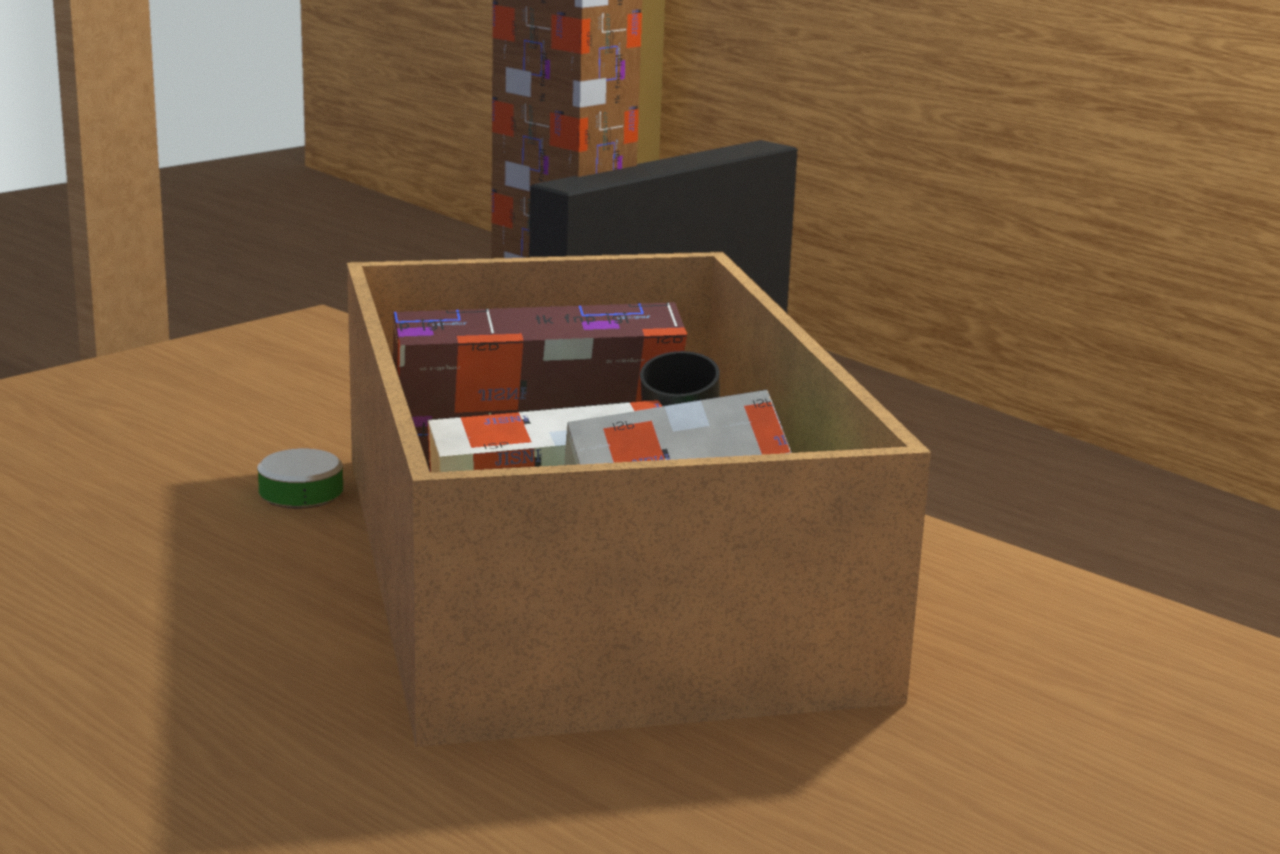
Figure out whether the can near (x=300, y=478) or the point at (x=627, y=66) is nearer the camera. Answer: The can near (x=300, y=478)
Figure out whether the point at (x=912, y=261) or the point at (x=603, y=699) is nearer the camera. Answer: The point at (x=603, y=699)
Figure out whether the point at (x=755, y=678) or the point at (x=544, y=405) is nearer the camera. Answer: The point at (x=755, y=678)
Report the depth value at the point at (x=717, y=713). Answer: 1.44 meters
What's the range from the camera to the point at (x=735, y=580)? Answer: 1.40 meters
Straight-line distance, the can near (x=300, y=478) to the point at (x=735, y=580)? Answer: 0.58 meters
